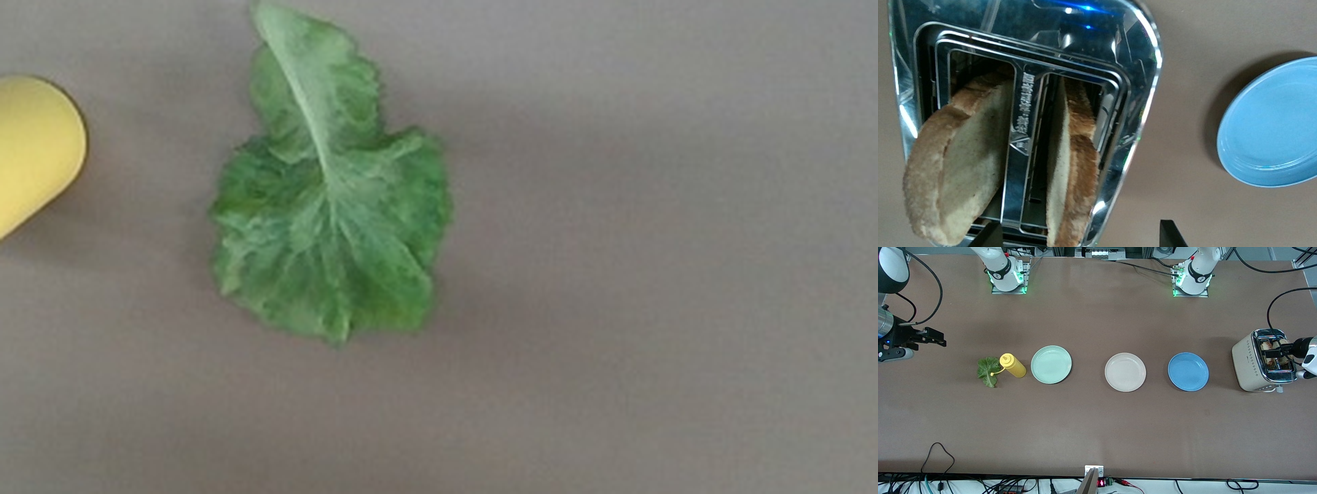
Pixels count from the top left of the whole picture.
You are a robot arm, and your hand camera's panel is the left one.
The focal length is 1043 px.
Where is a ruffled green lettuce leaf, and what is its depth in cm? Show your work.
Pixel: (333, 192)
Endpoints: (304, 334), (364, 55)
Apparent size = √((364 - 304)² + (334 - 55)²) = 285 px
True size ≈ 14.3 cm
Depth = focal length · true size / apparent size = 1043 · 14.3 / 285 = 52.3 cm
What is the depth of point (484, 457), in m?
0.545
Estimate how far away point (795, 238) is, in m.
0.510
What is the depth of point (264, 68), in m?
0.495
